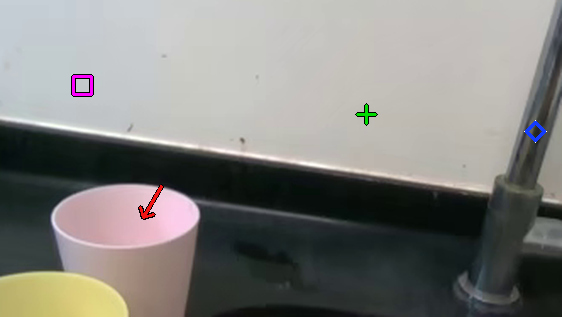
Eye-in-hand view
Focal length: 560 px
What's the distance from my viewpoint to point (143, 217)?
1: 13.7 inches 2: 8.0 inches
1
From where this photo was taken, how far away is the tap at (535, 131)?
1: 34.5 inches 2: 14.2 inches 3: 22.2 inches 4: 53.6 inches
2
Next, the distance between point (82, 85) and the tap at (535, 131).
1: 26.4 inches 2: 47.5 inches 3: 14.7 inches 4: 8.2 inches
3
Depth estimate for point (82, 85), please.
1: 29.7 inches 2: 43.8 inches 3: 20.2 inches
3
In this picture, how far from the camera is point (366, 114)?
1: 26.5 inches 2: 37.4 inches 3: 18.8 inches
3
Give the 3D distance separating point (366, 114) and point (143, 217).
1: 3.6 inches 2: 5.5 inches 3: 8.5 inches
3
